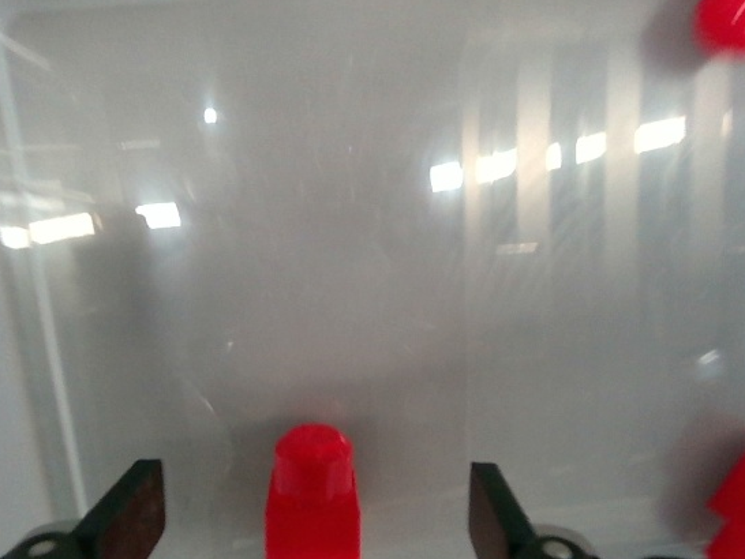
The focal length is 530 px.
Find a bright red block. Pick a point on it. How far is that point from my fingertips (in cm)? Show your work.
Where the fingertips would meet: at (316, 494), depth ≈ 16.4 cm
Bright red block: at (313, 518), depth ≈ 17.0 cm
Forward = object depth − fingertip depth = 17.0 − 16.4 = 0.6 cm
Right of the fingertips ≈ -0.1 cm
Down from the fingertips ≈ 1.0 cm
Distance = √(forward² + right² + down²) = √(0.6² + (-0.1)² + 1.0²) = 1.2 cm
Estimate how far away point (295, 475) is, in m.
0.173
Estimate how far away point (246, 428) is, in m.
0.201
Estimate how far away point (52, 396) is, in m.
0.196
